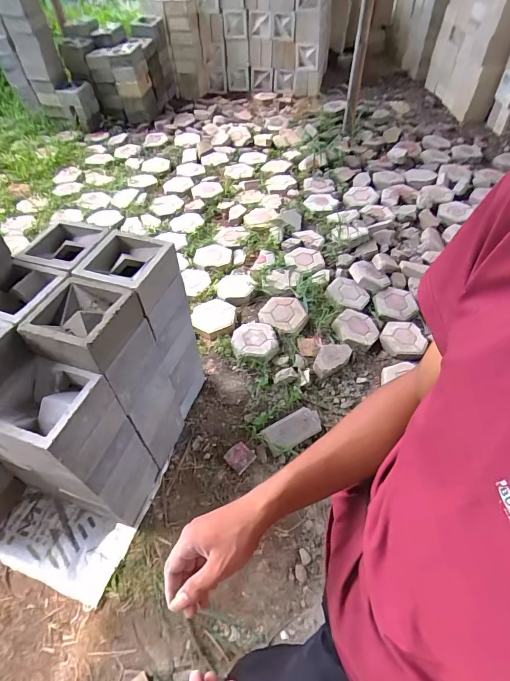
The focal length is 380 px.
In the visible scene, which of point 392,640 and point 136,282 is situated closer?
point 392,640

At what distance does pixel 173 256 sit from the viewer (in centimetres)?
104.6

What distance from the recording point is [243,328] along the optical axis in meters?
1.685

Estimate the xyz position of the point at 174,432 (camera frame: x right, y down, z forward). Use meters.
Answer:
(-0.295, 0.340, 1.417)

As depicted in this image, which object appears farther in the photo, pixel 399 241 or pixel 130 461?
pixel 399 241

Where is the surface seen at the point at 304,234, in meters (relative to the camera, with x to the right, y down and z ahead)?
(0.293, -0.625, 2.268)

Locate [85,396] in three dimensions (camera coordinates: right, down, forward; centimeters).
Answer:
(-38.2, 12.5, 86.7)

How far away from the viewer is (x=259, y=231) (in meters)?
2.273

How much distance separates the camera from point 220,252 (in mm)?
2156

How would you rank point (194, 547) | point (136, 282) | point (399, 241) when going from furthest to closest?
1. point (399, 241)
2. point (136, 282)
3. point (194, 547)

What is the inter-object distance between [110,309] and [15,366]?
0.246 m

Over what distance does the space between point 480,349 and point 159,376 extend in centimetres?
105.6

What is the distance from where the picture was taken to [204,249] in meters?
2.138

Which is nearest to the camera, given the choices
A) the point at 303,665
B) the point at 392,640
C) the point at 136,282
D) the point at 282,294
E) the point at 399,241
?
the point at 392,640

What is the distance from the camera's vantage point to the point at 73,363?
0.899 m

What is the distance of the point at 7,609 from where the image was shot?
112.9cm

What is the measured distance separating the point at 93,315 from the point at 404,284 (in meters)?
1.627

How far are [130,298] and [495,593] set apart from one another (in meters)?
0.875

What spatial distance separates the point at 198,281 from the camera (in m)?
1.947

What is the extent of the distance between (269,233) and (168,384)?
129.4 cm

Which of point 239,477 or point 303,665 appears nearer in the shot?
point 303,665

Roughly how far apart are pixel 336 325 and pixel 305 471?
1413 millimetres

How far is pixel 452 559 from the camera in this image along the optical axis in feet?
0.871
